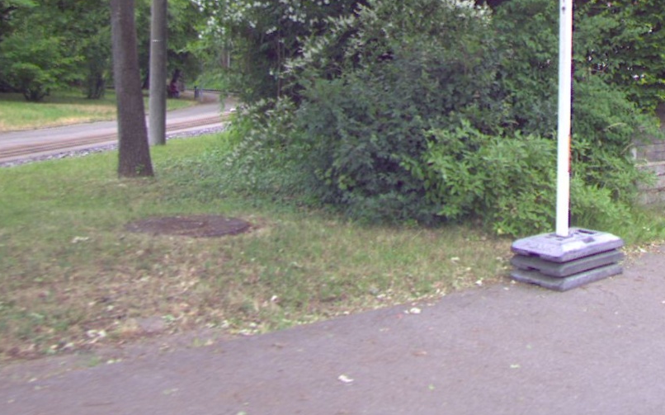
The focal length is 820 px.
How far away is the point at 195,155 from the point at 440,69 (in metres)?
5.19

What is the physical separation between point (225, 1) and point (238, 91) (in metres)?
1.56

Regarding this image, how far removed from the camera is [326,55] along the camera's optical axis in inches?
392

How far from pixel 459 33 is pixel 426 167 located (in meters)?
1.32

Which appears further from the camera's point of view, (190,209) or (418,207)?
(190,209)

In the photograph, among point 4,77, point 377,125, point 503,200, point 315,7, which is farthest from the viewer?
point 4,77

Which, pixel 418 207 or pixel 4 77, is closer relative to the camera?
pixel 418 207

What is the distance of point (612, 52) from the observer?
8.23m

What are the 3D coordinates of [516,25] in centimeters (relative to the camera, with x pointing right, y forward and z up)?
(185, 802, 174)

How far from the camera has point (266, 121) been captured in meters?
9.12

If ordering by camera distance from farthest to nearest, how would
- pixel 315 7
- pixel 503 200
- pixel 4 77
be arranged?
pixel 4 77, pixel 315 7, pixel 503 200

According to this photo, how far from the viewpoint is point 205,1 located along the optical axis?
11.3 meters

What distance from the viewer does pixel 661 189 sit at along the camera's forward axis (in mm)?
8512

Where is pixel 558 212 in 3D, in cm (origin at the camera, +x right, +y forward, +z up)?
(193, 706, -3)

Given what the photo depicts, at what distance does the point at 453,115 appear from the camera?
7.52 metres

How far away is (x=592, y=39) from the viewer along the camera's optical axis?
27.0 feet

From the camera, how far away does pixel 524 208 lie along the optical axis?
6744 mm

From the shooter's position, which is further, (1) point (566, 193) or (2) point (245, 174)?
(2) point (245, 174)

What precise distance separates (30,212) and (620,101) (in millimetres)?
5651

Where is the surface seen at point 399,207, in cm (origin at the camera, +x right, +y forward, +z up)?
(61, 740, 1)

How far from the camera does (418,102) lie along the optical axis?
766 centimetres

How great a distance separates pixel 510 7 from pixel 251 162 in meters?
4.27

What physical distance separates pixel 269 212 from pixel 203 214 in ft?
2.01
